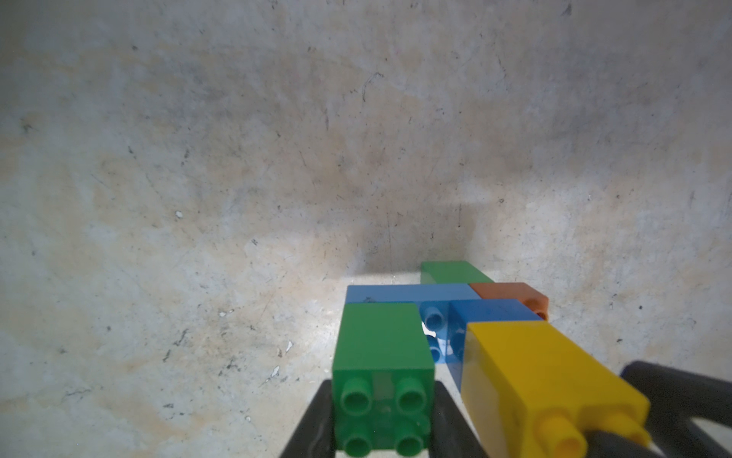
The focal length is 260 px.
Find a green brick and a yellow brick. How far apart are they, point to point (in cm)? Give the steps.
Green brick: pixel (382, 360), depth ~ 7.0 cm
Yellow brick: pixel (542, 395), depth ~ 6.1 cm
Difference across the image ~ 3.8 cm
Depth difference = 7.0 - 6.1 = 0.9 cm
Straight-line distance = sqrt(difference across the image**2 + depth difference**2) = sqrt(3.8**2 + 0.9**2) = 3.9 cm
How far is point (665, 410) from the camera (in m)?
0.065
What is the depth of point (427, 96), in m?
0.147
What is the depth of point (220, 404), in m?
0.180
